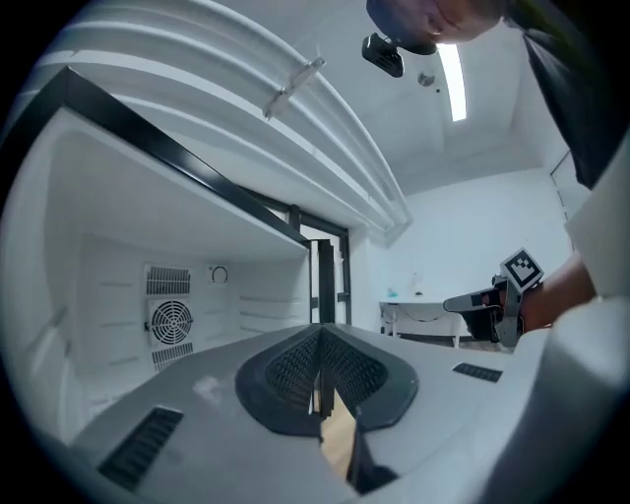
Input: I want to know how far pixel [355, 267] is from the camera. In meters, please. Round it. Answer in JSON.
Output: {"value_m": 1.89}
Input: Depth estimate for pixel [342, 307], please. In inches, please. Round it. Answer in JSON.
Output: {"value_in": 72}
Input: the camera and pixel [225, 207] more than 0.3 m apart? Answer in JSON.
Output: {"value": false}
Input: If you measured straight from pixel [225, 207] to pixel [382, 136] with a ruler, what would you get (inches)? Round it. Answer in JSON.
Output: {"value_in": 101}
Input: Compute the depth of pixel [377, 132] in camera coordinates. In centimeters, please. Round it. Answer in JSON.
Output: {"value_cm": 171}
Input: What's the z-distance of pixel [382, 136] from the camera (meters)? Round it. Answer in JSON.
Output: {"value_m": 1.77}
